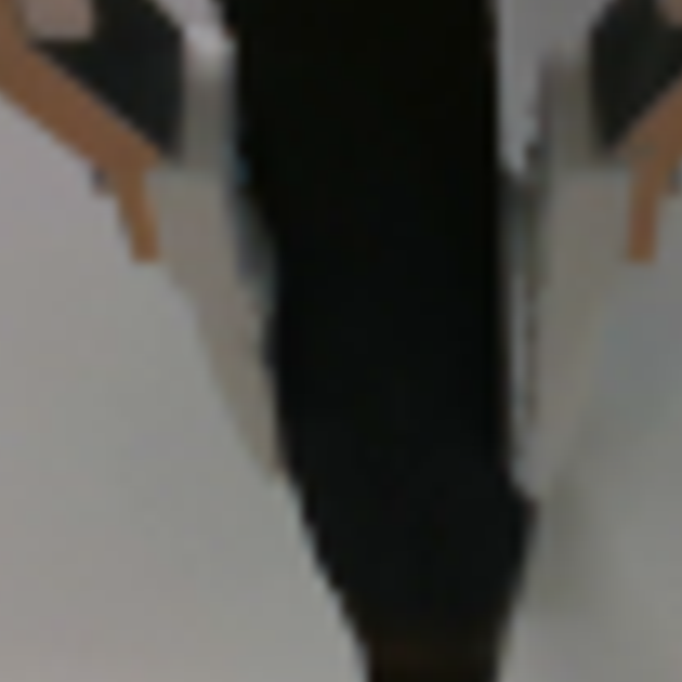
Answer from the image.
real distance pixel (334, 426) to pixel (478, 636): 3.9 centimeters
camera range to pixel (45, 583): 29.2 centimeters
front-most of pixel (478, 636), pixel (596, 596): Pixel (478, 636)
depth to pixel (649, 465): 24.9 centimeters
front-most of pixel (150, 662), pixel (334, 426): Pixel (334, 426)
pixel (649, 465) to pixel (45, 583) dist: 12.9 centimeters
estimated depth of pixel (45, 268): 25.3 centimeters
